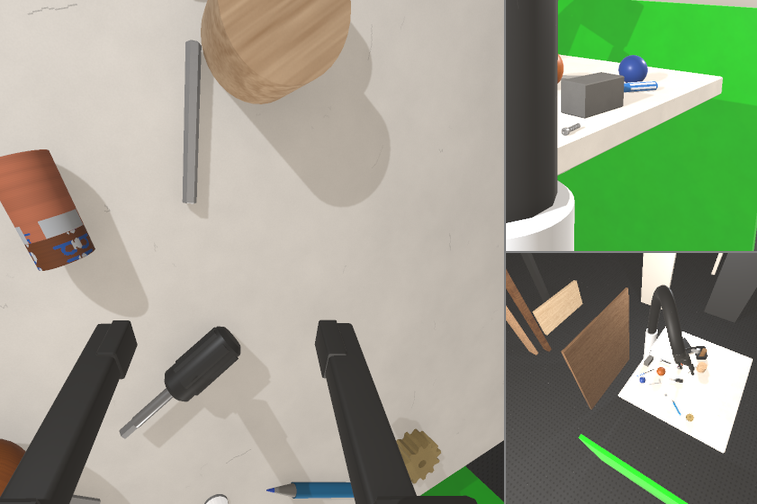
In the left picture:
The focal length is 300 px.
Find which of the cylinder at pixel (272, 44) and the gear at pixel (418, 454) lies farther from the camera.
the gear
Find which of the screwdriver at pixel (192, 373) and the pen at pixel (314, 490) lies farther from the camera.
the pen
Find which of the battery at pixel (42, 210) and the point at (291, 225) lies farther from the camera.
the point at (291, 225)
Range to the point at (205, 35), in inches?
5.7 inches
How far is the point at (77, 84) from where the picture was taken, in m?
0.144 meters
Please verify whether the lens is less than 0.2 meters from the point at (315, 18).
yes
